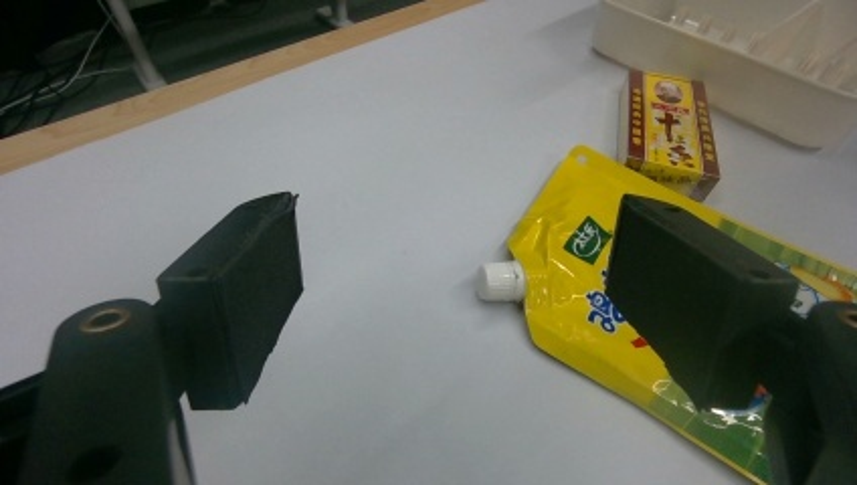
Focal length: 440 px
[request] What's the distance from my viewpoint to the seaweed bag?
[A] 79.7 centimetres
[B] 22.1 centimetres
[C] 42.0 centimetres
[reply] B
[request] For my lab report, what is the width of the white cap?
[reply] 2.4 centimetres
